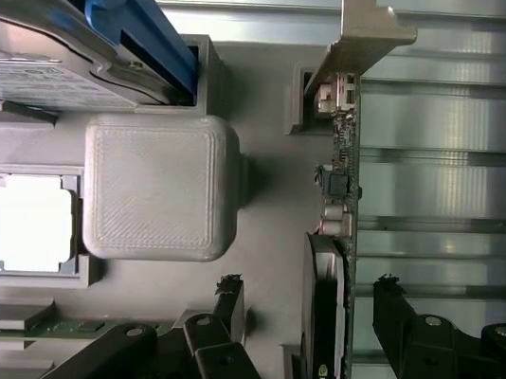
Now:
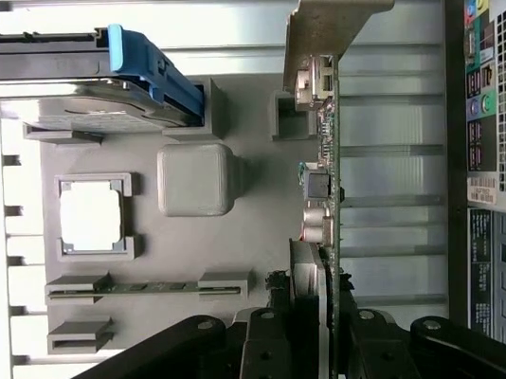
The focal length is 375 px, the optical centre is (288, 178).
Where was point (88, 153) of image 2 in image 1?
[35, 138]
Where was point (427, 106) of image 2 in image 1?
[498, 101]
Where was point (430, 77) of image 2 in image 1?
[504, 63]
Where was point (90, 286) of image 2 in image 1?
[20, 324]
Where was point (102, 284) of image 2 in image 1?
[42, 319]
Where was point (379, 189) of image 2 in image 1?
[427, 209]
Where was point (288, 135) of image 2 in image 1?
[313, 126]
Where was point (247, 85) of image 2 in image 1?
[259, 58]
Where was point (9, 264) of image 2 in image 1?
out of view
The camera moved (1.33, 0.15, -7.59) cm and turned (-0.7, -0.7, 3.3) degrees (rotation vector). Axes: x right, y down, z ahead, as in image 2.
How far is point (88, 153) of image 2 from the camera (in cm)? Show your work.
In image 1: (35, 138)
Lens distortion: small
With the camera's turn undone = (35, 138) rotated by (0.7, 0.7, -3.3) degrees = (39, 148)
Disparity in x = 39 − 88 = -49 px
Pixels from centre = 39 − 288 = -249 px
Depth = (focal length × move right − pixels from centre × move ahead) ÷ disparity = (375 × 1.33 − (-249) × (-7.59)) ÷ (-49) = (498.75 − 1889.91) ÷ (-49) = -1391.16 ÷ (-49) = 28.4 cm
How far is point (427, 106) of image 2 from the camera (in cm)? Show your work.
In image 1: (498, 101)
Lens distortion: small
With the camera's turn undone = (498, 101) rotated by (0.7, 0.7, -3.3) degrees = (500, 83)
Disparity in x = 500 − 427 = 73 px
Pixels from centre = 500 − 288 = 212 px
Depth = (focal length × move right − pixels from centre × move ahead) ÷ disparity = (375 × 1.33 − 212 × (-7.59)) ÷ 73 = (498.75 − (-1609.08)) ÷ 73 = 2107.83 ÷ 73 = 28.9 cm
